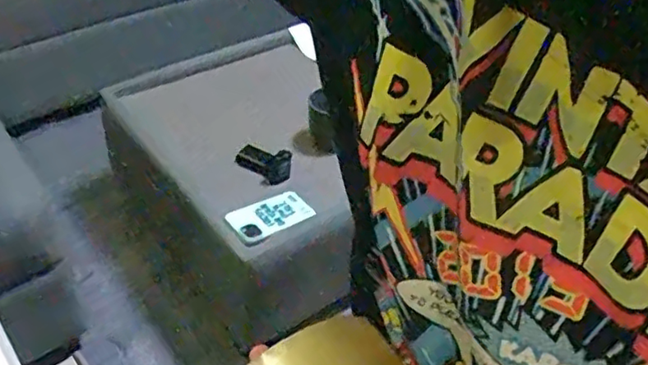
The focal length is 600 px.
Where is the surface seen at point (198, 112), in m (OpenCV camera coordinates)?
(-0.286, -0.160, 1.378)

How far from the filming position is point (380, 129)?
1.003 feet

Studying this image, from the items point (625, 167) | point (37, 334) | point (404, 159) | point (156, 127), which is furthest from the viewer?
point (156, 127)

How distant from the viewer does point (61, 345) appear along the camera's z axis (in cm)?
113.8

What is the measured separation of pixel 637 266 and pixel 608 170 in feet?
0.131

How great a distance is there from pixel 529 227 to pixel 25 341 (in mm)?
1062

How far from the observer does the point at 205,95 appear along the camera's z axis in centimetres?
138.5

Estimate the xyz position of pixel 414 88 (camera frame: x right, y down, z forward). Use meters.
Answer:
(0.044, -0.045, 0.290)

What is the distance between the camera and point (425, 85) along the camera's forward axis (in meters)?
0.288

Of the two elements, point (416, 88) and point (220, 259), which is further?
point (220, 259)

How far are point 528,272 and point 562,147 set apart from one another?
62mm

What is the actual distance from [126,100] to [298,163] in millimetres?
410

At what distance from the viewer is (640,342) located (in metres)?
0.246

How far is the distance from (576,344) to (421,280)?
3.23 inches

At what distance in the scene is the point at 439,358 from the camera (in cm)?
32.8

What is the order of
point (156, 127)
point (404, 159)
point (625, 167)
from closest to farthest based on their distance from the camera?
point (625, 167) → point (404, 159) → point (156, 127)

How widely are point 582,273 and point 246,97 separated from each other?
1.239m

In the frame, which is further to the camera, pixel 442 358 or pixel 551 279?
pixel 442 358

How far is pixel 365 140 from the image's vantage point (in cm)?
32.2

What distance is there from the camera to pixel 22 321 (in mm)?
1083

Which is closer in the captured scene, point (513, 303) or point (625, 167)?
point (625, 167)

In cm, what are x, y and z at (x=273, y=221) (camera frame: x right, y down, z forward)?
(-8.4, 6.5, 100.6)

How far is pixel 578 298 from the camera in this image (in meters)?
0.270
